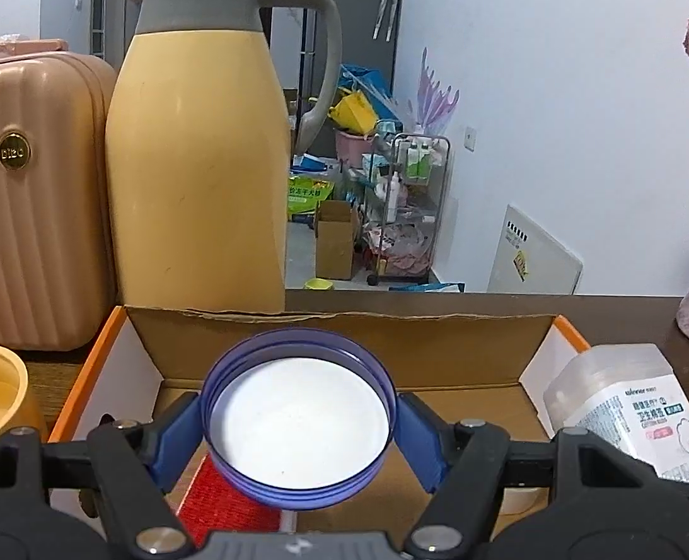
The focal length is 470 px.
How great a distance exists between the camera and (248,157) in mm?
298

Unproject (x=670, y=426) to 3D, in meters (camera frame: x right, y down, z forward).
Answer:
(0.132, 0.057, 0.149)

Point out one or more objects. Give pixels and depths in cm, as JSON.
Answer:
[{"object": "open cardboard box", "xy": [439, 352], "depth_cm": 34.2}, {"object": "round blue-rimmed lid", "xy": [298, 428], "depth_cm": 14.6}]

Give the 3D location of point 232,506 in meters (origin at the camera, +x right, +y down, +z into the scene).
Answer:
(-0.047, 0.099, 0.184)

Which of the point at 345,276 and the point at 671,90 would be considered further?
the point at 345,276

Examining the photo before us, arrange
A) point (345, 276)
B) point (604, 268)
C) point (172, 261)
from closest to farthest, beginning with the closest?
1. point (172, 261)
2. point (604, 268)
3. point (345, 276)

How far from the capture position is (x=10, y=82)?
0.728ft

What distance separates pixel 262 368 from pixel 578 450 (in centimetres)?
11.0

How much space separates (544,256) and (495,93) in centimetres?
63.5

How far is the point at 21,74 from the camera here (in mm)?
224

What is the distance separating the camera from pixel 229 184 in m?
0.297

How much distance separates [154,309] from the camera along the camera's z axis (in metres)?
0.294

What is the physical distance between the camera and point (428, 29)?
2.051 m

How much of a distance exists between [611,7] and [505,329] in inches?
39.25

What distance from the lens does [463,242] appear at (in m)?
1.776

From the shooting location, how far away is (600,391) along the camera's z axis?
0.525ft

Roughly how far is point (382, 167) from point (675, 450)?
6.441ft

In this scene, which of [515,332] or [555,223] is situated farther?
[555,223]
